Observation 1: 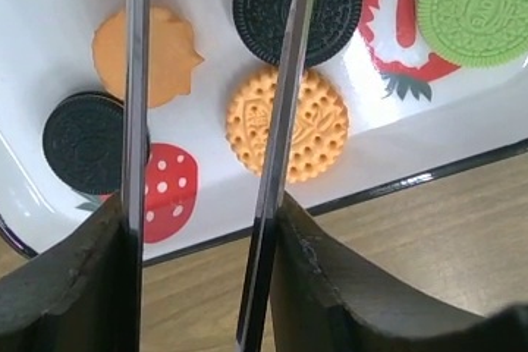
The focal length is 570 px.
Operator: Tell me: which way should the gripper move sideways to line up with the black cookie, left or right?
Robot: left
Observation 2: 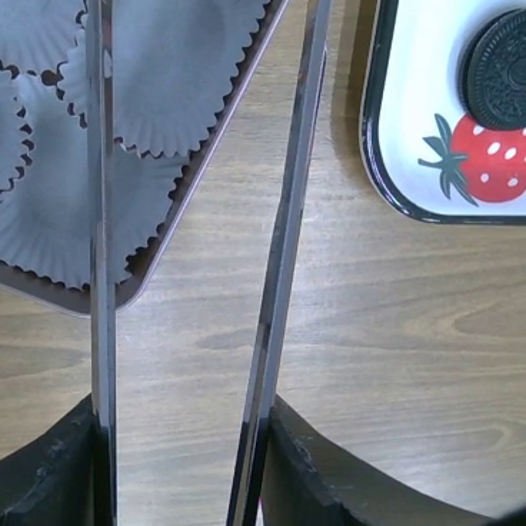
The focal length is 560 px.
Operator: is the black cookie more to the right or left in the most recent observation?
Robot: right
